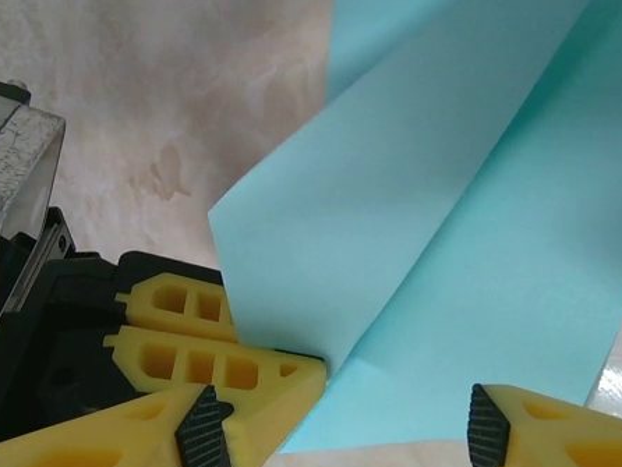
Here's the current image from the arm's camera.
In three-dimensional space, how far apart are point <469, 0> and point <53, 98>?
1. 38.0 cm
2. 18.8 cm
1
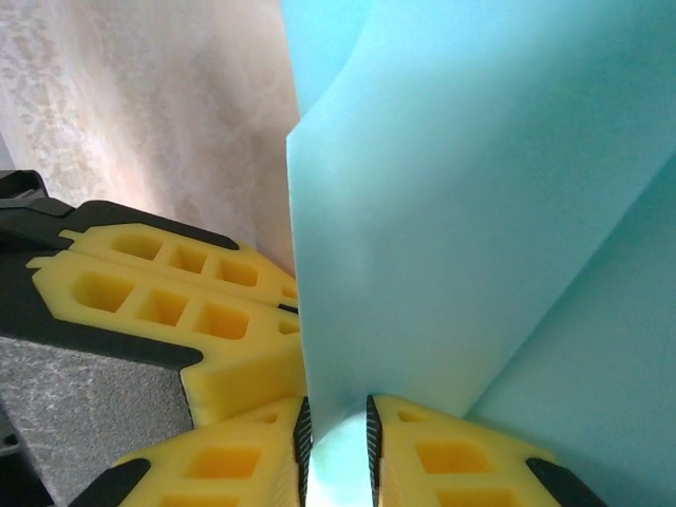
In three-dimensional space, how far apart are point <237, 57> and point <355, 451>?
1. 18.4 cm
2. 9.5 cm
2
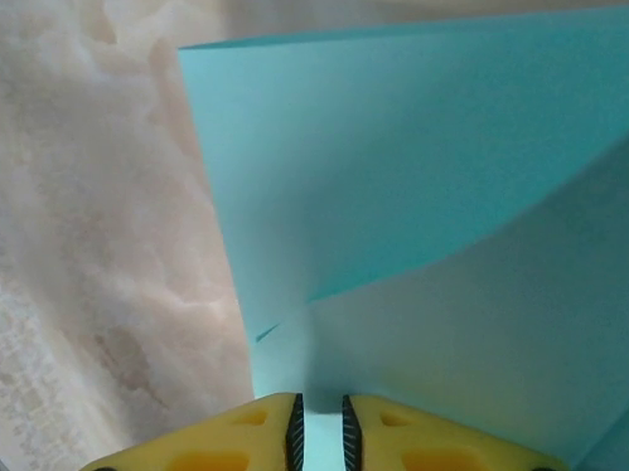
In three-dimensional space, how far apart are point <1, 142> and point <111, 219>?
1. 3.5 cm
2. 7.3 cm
2
